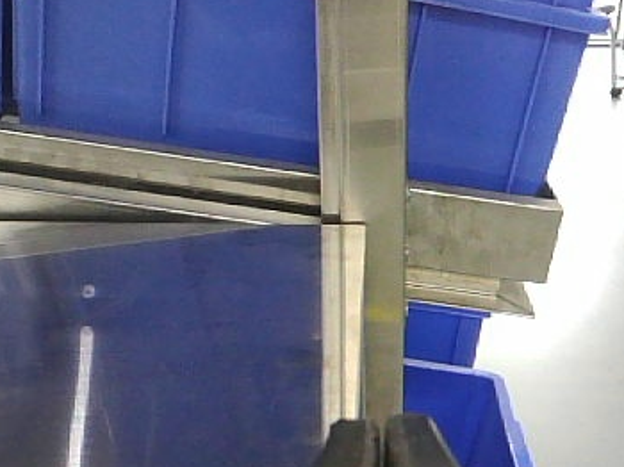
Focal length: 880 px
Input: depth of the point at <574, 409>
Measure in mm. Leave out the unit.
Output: 1821
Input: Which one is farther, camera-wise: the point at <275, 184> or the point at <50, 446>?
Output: point at <275, 184>
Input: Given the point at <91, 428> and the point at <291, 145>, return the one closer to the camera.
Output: point at <91, 428>
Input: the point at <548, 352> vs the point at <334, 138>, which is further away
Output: point at <548, 352>
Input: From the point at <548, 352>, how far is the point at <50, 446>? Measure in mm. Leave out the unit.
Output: 1784
